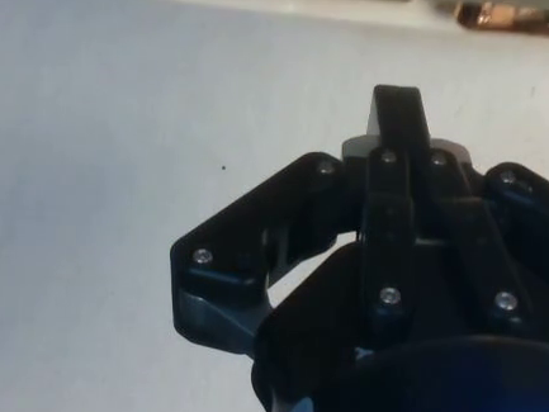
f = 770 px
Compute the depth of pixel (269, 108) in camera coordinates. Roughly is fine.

That's 43 centimeters.

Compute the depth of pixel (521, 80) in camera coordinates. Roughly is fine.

That's 42 centimeters.

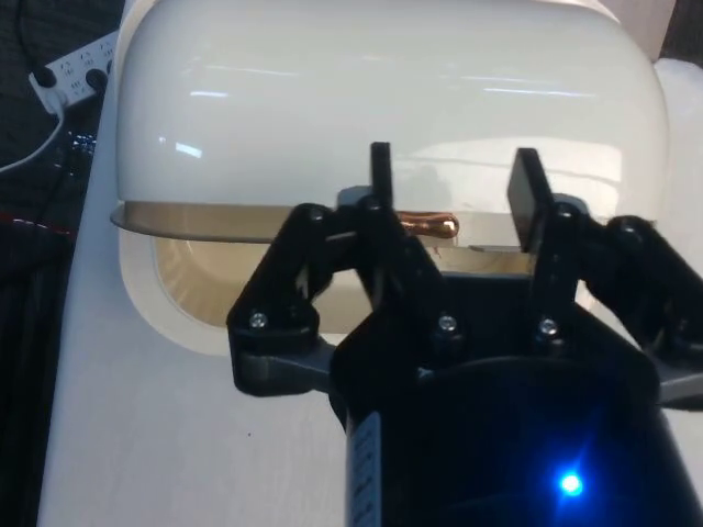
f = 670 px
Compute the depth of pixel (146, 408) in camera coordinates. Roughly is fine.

That's 63 centimeters.

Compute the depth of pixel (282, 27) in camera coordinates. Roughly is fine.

That's 33 centimeters.

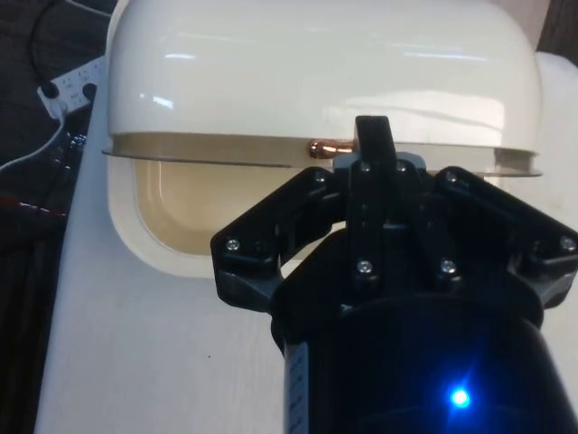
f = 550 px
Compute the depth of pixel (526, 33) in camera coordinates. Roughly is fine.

That's 63 centimeters.

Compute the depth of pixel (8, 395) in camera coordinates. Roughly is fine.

That's 131 centimeters.

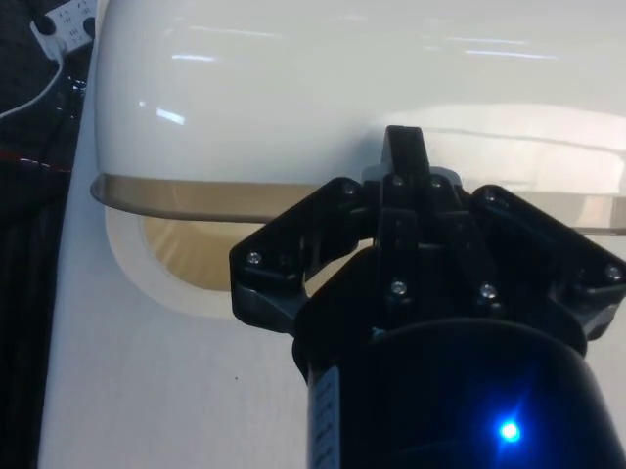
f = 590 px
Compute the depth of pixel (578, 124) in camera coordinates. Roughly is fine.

That's 28 centimeters.

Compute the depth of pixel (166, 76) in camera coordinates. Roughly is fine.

That's 26 centimeters.

